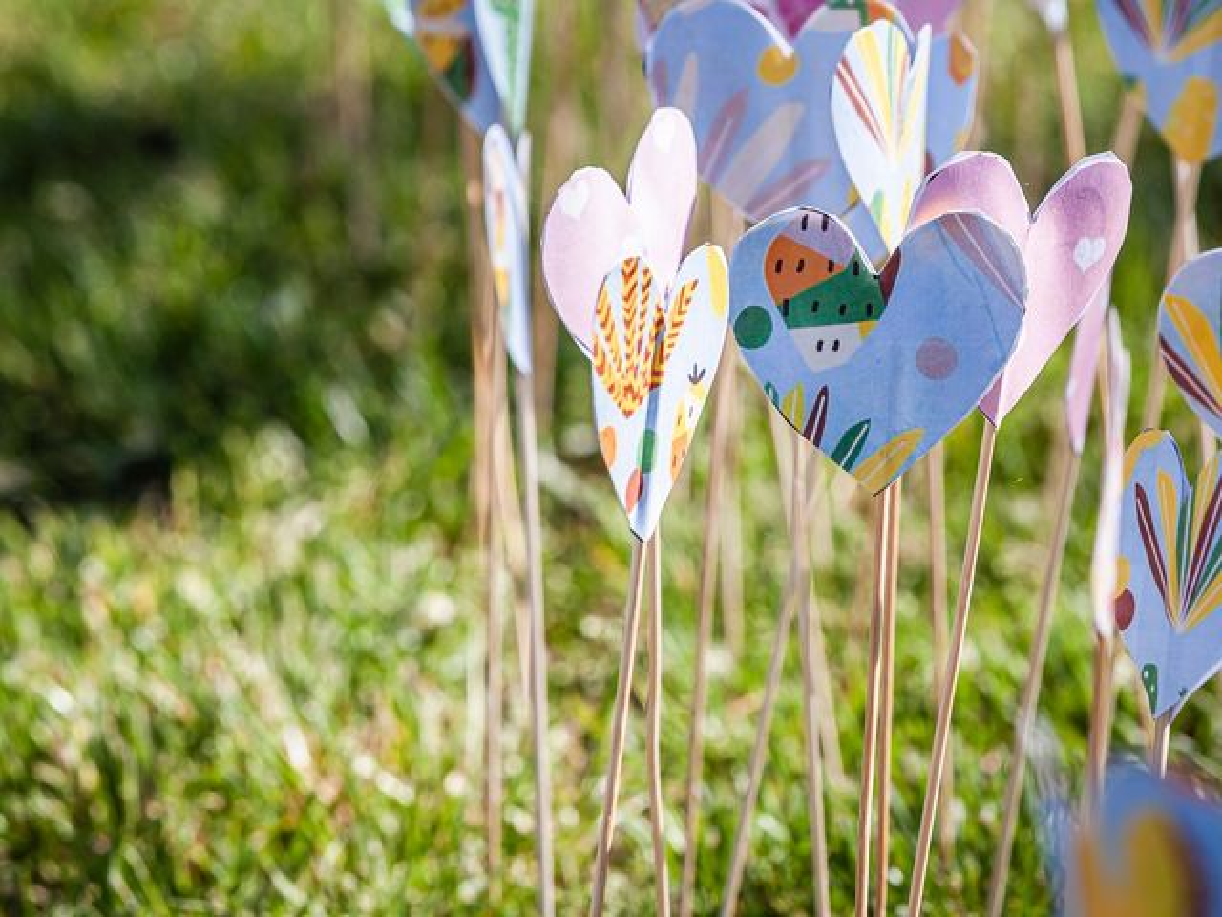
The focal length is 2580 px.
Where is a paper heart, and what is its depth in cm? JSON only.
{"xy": [655, 375], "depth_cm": 71.3}
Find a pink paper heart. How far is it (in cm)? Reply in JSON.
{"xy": [1043, 243], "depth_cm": 71.7}
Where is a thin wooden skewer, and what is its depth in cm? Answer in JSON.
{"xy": [953, 661], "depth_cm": 73.1}
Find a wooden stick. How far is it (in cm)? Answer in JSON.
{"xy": [808, 688], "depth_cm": 81.3}
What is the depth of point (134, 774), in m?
1.023
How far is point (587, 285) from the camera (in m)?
0.722
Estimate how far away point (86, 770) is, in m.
1.046
